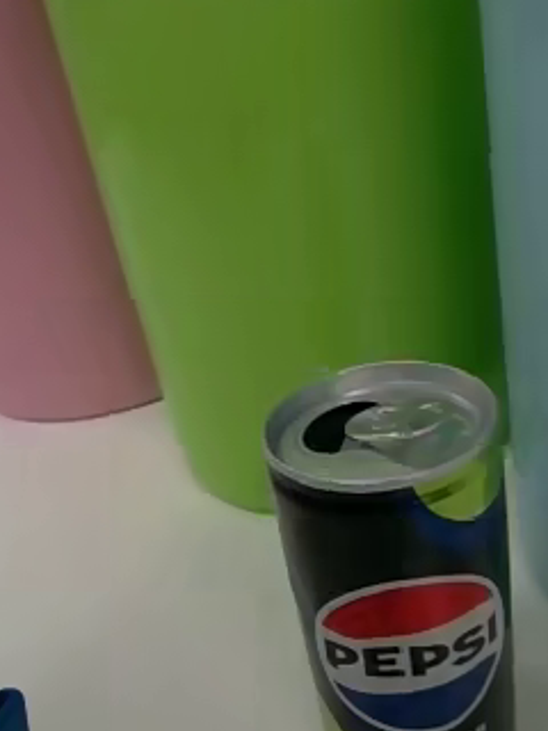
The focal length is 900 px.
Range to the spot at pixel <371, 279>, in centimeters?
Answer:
29.8 centimeters.
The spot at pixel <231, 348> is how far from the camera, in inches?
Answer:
12.6 inches.
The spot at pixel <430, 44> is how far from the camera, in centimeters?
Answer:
27.3 centimeters.
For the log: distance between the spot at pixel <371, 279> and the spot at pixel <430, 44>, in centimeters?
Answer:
7.3 centimeters.
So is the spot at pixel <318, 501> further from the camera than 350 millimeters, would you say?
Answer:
No.
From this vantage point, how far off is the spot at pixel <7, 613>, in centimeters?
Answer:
32.5 centimeters.
